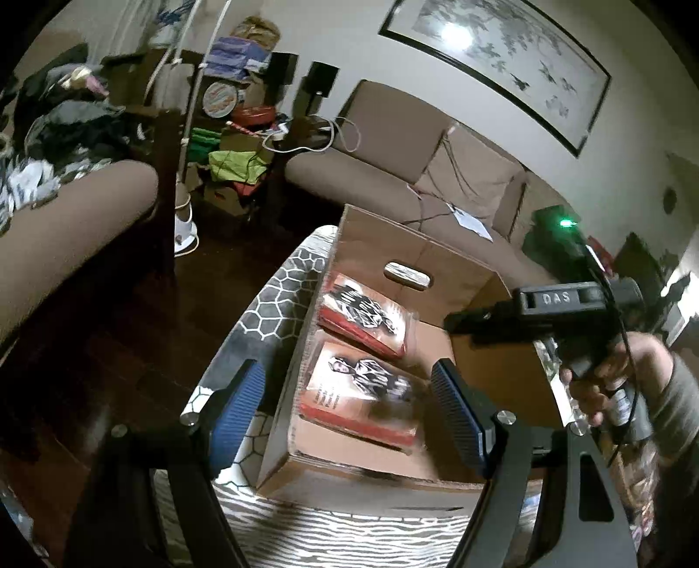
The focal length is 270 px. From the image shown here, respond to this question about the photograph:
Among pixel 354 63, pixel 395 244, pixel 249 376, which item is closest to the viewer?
pixel 249 376

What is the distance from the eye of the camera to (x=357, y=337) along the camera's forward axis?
0.38 metres

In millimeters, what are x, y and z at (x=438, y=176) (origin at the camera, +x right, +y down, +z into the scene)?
(471, -620, 1285)

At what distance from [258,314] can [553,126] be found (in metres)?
2.01

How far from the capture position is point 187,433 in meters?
0.07

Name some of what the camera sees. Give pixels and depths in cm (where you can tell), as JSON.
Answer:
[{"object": "open cardboard box", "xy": [280, 441]}, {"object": "grey hexagon-patterned rug", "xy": [271, 297], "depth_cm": 41.9}, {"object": "brown sofa", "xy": [393, 166], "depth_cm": 129.7}]

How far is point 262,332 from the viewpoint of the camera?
1.198 ft

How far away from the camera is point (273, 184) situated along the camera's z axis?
118.6cm

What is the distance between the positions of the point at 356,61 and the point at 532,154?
1253 mm

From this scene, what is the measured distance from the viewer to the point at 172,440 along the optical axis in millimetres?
61

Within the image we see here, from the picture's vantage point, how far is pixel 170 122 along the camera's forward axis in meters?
0.50

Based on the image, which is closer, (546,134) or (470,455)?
(470,455)

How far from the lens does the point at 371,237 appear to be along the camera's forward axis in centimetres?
38.9

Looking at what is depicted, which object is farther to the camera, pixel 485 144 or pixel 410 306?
pixel 485 144

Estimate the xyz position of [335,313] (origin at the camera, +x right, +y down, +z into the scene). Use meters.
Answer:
(-0.019, 0.027, 0.377)

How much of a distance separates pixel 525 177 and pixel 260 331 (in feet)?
5.43

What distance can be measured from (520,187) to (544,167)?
0.37 m

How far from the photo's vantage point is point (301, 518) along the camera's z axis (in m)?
0.20
